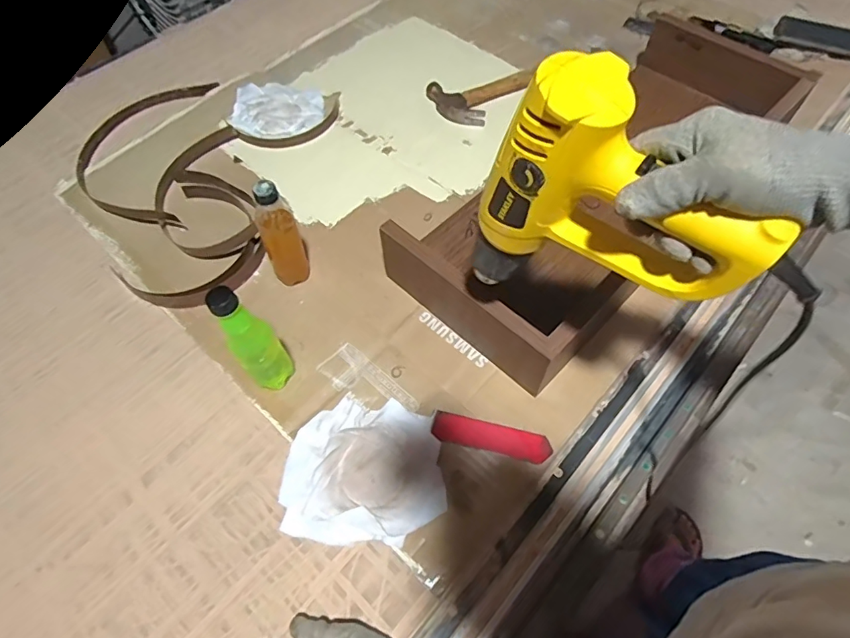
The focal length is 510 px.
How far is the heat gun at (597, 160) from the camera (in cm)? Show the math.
Endpoints: (477, 225), (801, 225)
Real span ≈ 25.7 cm
Span in pixels = 801 - 477 = 324 px
Distance from the camera = focal length · real span / span in pixels = 510 · 25.7 / 324 = 40.5 cm
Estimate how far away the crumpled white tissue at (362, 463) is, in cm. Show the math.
Endpoints: (278, 493), (446, 494)
Real span ≈ 20.7 cm
Span in pixels = √((446 - 278)² + (494 - 493)²) = 168 px
Distance from the camera = focal length · real span / span in pixels = 510 · 20.7 / 168 = 62.8 cm
